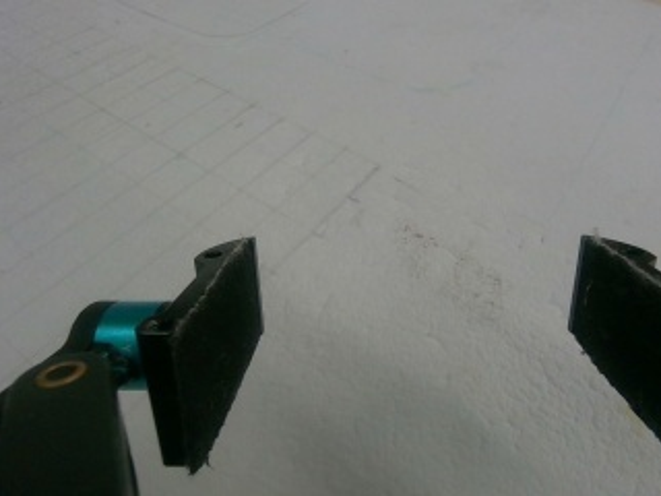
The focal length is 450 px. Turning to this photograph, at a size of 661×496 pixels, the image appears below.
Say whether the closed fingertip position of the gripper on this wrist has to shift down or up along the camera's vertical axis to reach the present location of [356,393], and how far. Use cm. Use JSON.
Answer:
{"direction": "down", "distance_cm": 3.9}

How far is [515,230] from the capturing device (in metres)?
0.18

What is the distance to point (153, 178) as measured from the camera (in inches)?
7.91

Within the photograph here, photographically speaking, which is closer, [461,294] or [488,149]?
[461,294]

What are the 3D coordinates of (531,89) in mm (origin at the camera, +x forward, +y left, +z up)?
(235, -110, 86)

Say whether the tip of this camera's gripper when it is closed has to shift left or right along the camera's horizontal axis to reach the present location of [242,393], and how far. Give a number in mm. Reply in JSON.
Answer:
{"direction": "left", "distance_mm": 45}

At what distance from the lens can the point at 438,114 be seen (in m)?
0.22

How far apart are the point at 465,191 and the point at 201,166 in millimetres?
117

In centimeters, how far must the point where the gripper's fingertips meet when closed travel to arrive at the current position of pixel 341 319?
4.9

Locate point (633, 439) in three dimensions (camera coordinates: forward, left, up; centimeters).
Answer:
(12.5, -9.0, -5.7)

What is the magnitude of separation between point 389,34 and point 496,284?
0.19 metres

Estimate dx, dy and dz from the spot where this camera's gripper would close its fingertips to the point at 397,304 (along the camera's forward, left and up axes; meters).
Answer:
(0.046, -0.005, -0.014)

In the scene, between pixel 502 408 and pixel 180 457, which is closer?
pixel 180 457

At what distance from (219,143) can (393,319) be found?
0.12 m

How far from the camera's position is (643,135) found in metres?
0.21

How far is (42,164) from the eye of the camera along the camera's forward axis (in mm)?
209

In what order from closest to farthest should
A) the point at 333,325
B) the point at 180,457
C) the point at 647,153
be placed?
the point at 180,457 → the point at 333,325 → the point at 647,153

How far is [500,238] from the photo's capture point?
0.569ft

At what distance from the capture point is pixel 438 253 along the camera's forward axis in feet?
0.56

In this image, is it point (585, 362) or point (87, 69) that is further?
point (87, 69)

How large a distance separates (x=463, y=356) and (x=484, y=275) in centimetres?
3.4

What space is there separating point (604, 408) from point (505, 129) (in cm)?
13.7

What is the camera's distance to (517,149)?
0.675 feet

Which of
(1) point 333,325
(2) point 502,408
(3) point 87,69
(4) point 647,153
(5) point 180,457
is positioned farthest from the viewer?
(3) point 87,69

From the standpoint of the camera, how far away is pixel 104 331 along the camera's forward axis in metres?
0.08

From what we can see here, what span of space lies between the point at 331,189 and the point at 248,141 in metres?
0.05

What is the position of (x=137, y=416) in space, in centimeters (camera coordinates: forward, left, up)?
(13.6, 5.6, -4.9)
